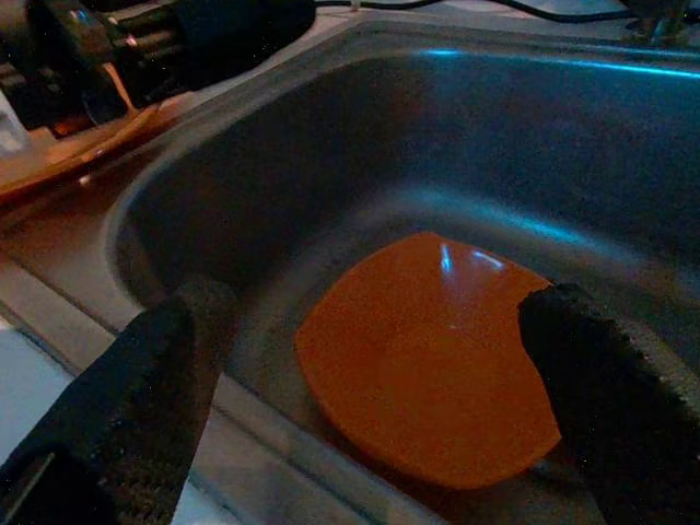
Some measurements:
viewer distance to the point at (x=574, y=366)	8.3 cm
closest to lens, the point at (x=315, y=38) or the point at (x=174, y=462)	the point at (x=174, y=462)
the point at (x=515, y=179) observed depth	42.1 cm
